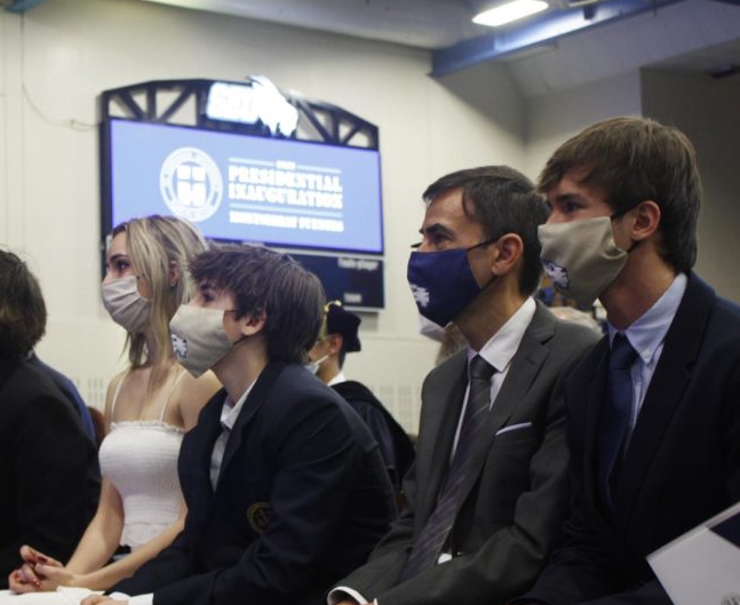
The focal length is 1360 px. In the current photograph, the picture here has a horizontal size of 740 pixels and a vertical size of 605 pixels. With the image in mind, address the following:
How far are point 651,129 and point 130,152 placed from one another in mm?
8258

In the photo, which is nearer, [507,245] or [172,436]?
[507,245]

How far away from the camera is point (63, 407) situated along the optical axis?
3846mm

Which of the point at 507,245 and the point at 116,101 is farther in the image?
the point at 116,101

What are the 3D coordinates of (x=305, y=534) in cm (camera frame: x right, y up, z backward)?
(-14, -51, -295)

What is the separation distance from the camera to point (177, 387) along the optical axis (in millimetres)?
3783

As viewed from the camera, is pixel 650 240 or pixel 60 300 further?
pixel 60 300

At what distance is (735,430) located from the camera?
2.14 meters

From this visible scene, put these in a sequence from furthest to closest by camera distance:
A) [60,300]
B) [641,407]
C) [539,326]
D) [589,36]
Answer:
[589,36] > [60,300] > [539,326] > [641,407]

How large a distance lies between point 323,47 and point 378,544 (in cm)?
920

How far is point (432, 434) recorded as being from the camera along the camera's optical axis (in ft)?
9.33

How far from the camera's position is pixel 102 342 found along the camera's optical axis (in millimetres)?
10037

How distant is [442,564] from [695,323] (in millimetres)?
676

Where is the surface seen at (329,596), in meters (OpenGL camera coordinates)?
(-0.08, -0.60, -2.76)

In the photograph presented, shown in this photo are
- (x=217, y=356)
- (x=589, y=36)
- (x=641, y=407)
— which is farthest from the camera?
(x=589, y=36)

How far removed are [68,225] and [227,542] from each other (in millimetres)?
7240

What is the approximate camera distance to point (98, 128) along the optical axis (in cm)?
1034

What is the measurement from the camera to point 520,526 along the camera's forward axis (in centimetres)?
255

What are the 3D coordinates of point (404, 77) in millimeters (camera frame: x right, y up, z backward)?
(305, 2011, -12198)

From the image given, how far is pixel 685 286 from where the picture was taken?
237cm

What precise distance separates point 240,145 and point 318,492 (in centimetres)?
817

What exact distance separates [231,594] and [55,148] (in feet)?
25.1

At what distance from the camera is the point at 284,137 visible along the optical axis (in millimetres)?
11206
